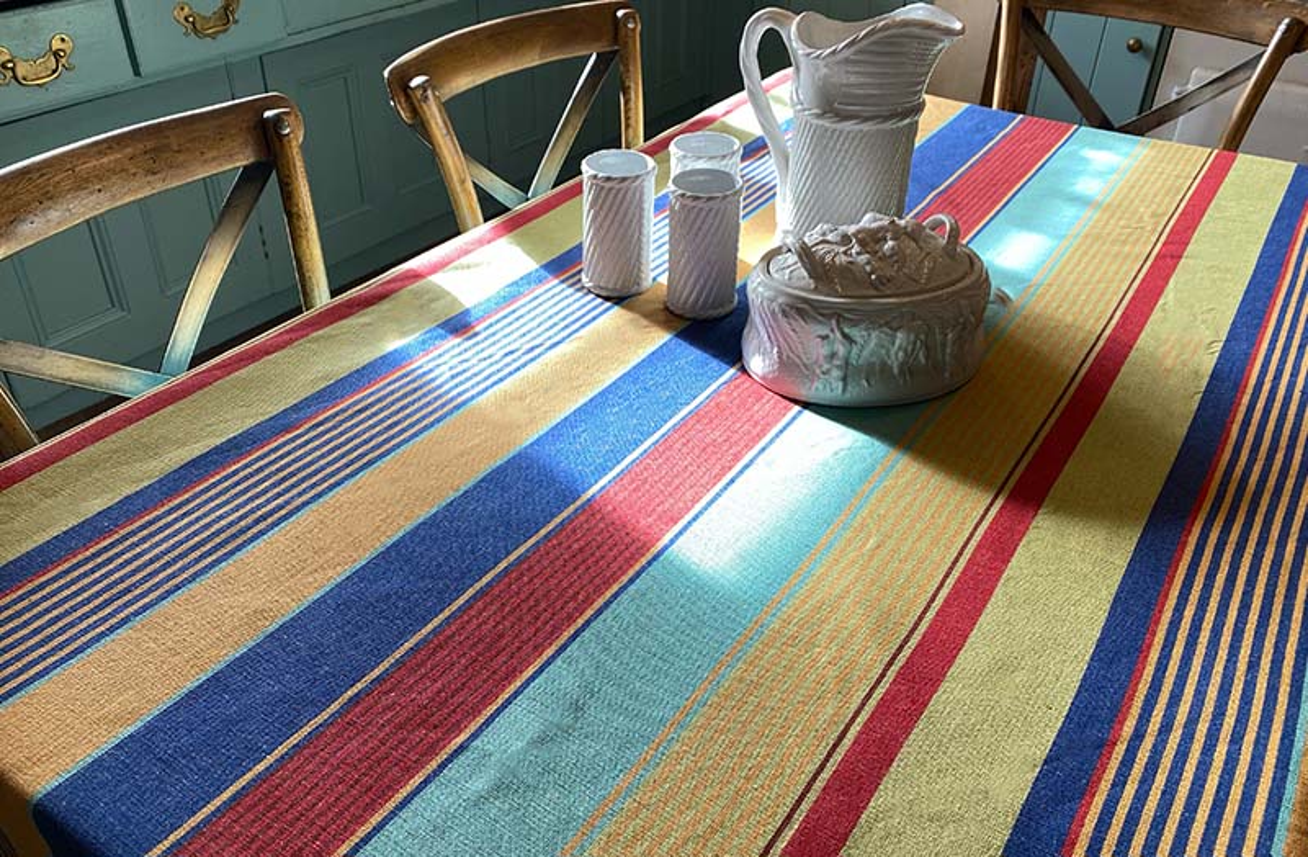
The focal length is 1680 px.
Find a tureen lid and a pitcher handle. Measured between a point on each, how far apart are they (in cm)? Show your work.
Tureen lid: at (875, 259), depth ≈ 144.3 cm
Pitcher handle: at (757, 84), depth ≈ 161.4 cm
Gap in the image plane ≈ 20.6 cm
Depth gap = 161.4 - 144.3 = 17.1 cm
Total distance = √(gap in the image plane² + depth gap²) = √(20.6² + 17.1²) = 26.8 cm
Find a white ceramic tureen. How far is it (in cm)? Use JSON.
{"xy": [869, 313], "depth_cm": 143.4}
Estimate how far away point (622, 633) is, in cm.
125.1
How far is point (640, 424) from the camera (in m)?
1.46
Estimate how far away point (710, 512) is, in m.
1.36
